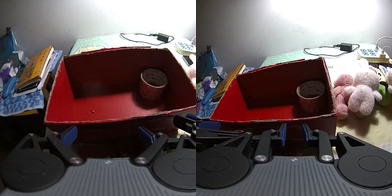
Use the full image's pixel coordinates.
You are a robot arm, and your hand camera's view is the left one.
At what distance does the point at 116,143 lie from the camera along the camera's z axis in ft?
0.74

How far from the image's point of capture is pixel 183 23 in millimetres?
462

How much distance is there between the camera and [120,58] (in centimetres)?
29.1

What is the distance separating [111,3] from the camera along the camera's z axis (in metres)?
0.46

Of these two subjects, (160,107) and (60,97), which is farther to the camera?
(160,107)

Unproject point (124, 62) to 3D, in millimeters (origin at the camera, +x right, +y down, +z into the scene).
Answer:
(72, -101, 301)

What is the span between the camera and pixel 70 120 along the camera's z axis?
0.29 metres

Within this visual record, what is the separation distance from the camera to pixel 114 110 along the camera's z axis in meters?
0.31

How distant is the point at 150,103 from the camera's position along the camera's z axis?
30.4cm

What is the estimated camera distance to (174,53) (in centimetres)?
44.2

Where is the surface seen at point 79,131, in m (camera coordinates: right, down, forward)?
(-0.032, 0.058, 0.190)

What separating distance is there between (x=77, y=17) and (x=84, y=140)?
2.101 ft

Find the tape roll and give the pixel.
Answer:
(153, 84)

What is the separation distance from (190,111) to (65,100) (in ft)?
0.92

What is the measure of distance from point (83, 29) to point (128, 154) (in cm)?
67.9

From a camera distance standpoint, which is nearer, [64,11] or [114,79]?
[114,79]

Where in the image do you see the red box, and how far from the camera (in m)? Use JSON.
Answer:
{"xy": [57, 93], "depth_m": 0.236}

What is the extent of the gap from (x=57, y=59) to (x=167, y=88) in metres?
0.56

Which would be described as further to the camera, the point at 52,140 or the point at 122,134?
the point at 122,134
